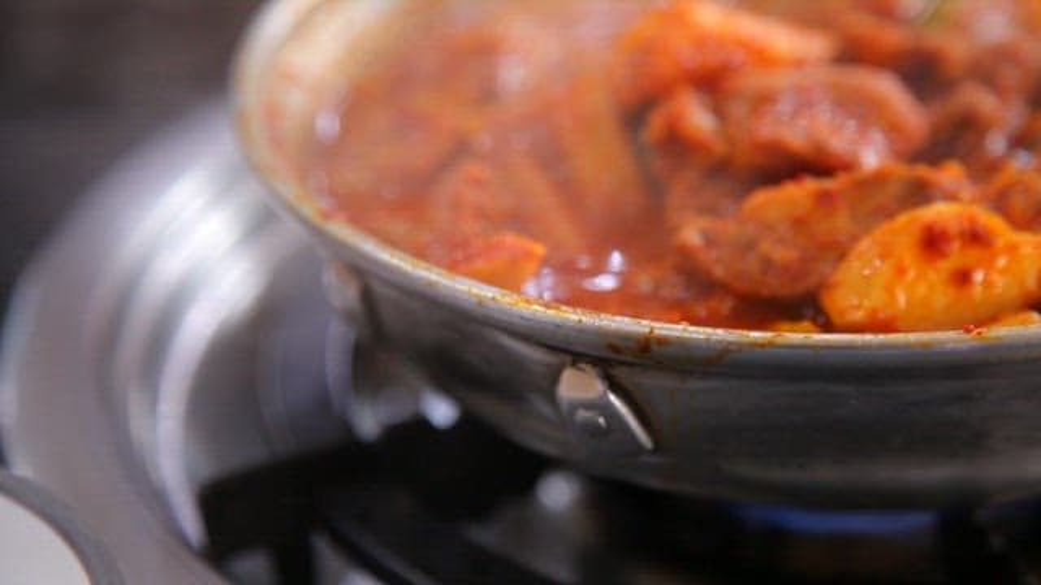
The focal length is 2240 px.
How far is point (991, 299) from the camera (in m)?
0.435
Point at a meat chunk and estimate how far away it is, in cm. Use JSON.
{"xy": [809, 226], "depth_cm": 46.9}
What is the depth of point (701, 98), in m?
0.517
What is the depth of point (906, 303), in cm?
43.8
